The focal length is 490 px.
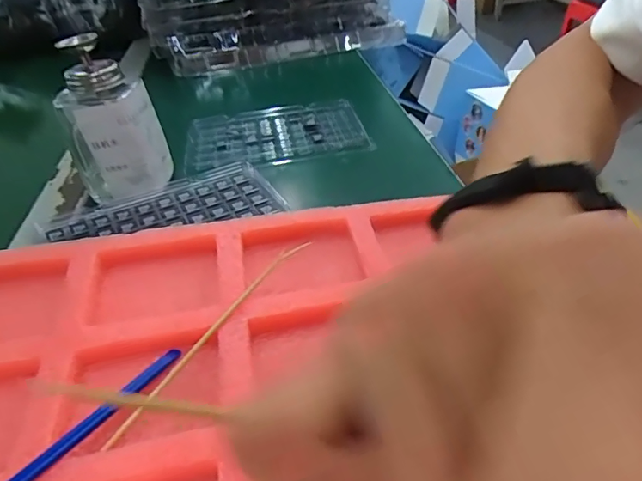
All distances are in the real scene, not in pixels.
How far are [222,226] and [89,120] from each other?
0.15 metres

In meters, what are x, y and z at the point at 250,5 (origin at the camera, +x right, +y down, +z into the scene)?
(-0.093, -0.313, 0.663)

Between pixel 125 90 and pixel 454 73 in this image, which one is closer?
pixel 125 90

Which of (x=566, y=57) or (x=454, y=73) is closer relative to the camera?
(x=566, y=57)

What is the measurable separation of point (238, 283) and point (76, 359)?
8.1 centimetres

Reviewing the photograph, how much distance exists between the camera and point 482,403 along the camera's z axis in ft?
0.24

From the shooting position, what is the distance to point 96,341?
24.2cm

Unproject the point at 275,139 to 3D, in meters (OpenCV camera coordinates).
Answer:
(-0.044, -0.098, 0.482)

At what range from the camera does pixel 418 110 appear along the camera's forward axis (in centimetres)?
96.5

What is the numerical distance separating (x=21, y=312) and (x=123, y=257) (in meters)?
0.06

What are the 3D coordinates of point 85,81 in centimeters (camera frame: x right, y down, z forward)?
(-16.9, -11.5, 36.7)

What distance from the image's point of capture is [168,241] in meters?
0.29

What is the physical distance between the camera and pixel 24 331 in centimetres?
25.0

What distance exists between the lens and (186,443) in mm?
196

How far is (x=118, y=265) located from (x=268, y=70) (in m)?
0.47

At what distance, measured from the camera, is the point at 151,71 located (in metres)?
0.67

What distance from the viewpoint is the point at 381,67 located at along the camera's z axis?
1.00 meters

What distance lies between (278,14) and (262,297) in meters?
0.54

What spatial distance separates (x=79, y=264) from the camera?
0.28 meters

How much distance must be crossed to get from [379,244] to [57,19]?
0.85m

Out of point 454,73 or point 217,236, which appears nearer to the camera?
point 217,236

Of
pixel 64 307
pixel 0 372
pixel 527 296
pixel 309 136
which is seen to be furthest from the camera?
pixel 309 136

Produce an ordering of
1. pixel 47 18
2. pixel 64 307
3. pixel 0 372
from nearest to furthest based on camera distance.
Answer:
1. pixel 0 372
2. pixel 64 307
3. pixel 47 18
